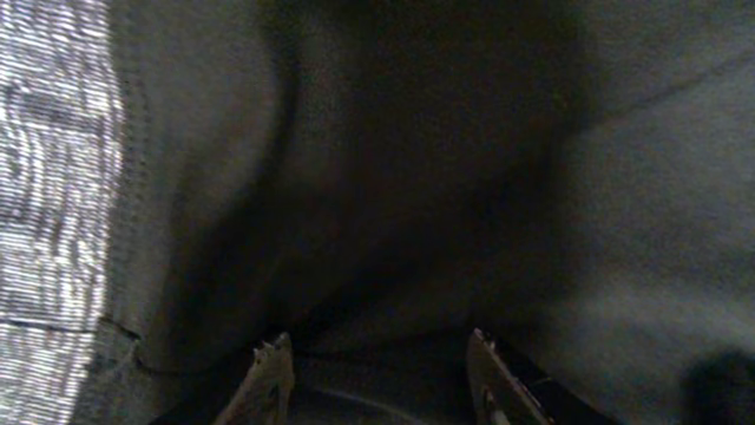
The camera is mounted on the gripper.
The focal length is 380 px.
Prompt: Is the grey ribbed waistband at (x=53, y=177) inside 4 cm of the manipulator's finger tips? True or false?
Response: false

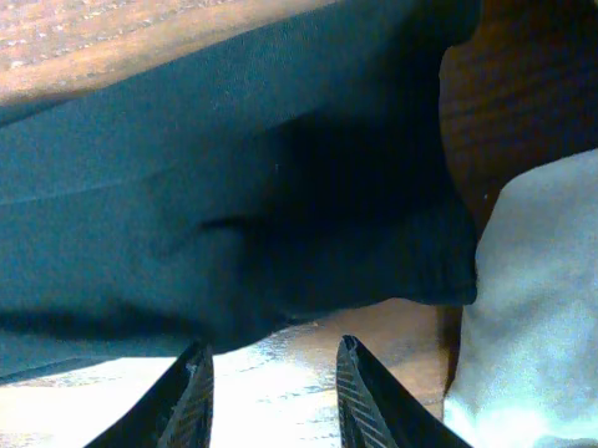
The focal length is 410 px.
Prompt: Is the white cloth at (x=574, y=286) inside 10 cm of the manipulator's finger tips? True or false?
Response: true

